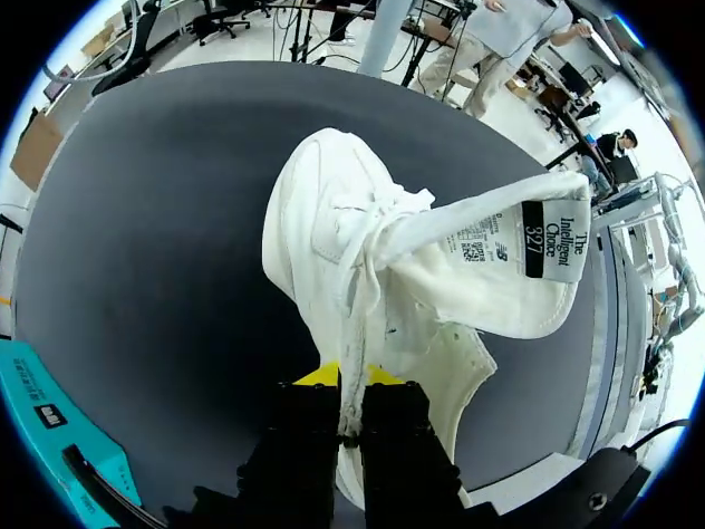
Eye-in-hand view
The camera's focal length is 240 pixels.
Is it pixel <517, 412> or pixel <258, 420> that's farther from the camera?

I think pixel <517, 412>.

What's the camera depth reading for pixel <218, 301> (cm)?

Close to 20.6 centimetres.

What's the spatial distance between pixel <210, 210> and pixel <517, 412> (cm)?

They're about 50.0 centimetres apart.

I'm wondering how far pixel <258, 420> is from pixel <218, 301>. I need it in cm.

Somewhere around 12.7 centimetres.

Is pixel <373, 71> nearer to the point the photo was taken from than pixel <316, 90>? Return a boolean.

false

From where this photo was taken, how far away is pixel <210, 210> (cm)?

Maybe 22.5 centimetres.

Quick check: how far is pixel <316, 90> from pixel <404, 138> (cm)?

It comes to 16.2 centimetres.

